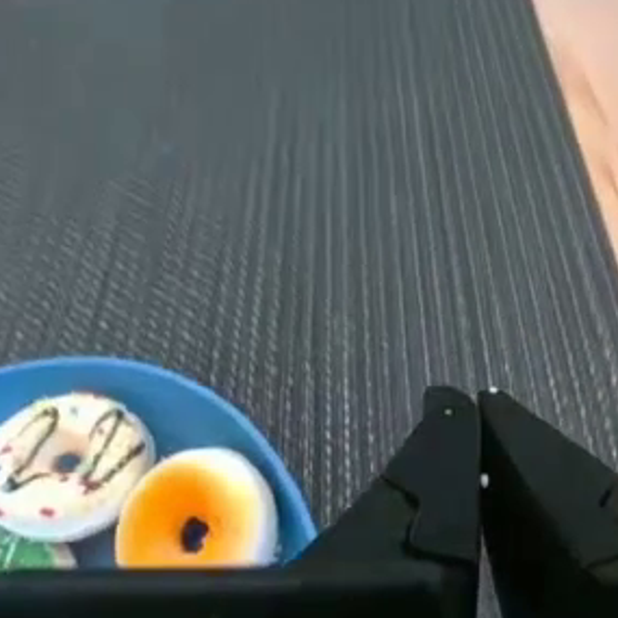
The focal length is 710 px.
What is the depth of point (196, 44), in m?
0.39
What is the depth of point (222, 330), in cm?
27.0
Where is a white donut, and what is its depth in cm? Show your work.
Pixel: (66, 462)
Endpoints: (17, 534), (106, 397)
Span in pixels = sqrt((106 - 17)^2 + (534 - 397)^2) = 163 px
Real span ≈ 4.5 cm
Distance = focal length * real span / span in pixels = 710 * 4.5 / 163 = 19.6 cm
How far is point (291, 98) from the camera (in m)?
0.35
